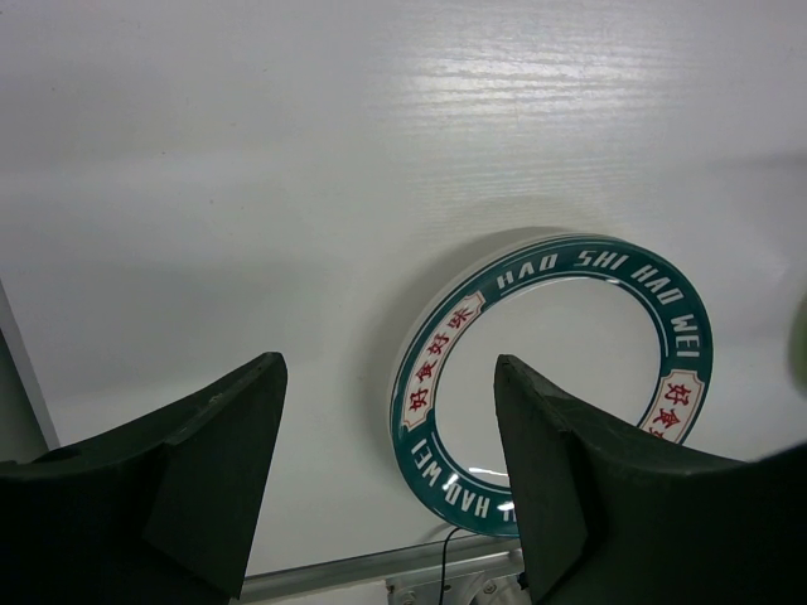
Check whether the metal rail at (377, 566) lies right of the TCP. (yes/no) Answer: no
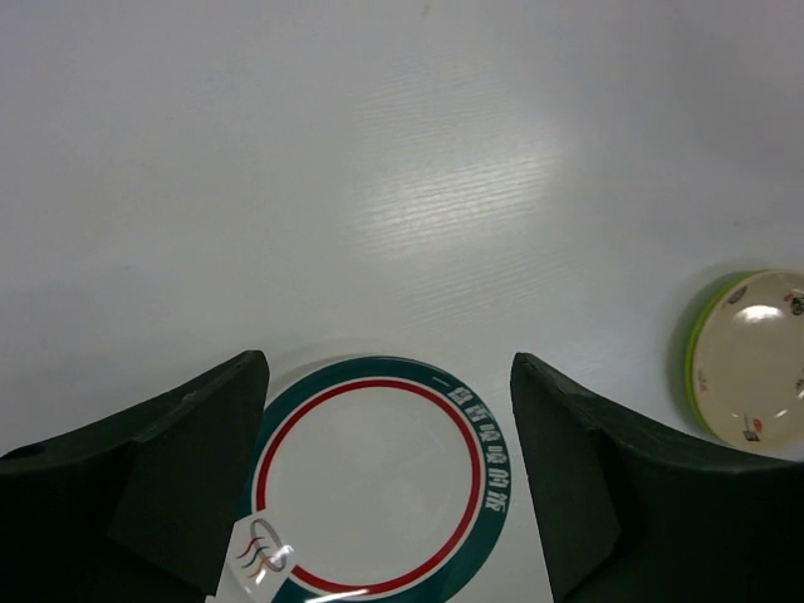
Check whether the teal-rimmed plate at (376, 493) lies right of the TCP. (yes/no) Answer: no
